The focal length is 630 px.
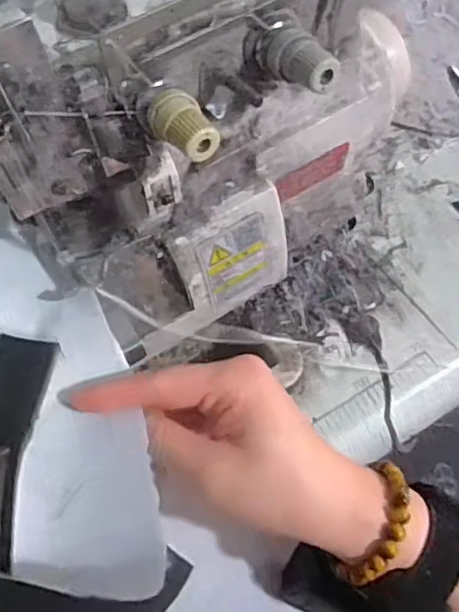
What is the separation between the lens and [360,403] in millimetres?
431

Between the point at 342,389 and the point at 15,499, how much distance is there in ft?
0.75

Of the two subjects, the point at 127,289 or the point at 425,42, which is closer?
the point at 127,289

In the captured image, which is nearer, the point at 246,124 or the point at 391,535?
the point at 391,535

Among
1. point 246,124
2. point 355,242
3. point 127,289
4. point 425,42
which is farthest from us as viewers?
point 425,42

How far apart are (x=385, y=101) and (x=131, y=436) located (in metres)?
0.27

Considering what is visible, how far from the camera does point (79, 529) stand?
10.84 inches

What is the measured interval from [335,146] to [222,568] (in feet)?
0.85

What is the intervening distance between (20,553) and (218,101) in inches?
8.86

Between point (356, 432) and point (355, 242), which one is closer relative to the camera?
point (356, 432)

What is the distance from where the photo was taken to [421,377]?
0.44 metres

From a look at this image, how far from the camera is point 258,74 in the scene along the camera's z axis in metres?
0.31

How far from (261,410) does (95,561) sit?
9.6cm

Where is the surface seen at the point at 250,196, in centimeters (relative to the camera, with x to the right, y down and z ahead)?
(1.2, -6.5, 36.8)

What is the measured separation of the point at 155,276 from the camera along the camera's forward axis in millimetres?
382

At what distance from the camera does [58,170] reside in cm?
29.3

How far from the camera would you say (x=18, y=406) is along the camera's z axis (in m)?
0.31

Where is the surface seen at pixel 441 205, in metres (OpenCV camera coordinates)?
(0.160, -0.078, 0.487)

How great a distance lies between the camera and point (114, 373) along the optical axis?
32.1cm

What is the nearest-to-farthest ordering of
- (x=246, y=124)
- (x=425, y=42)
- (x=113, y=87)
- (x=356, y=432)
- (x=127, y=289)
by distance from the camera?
(x=113, y=87)
(x=246, y=124)
(x=127, y=289)
(x=356, y=432)
(x=425, y=42)

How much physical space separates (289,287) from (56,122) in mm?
226

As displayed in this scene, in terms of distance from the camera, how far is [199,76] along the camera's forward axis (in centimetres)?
29.4

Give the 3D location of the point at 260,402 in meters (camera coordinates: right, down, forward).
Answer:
(0.014, 0.044, 0.302)
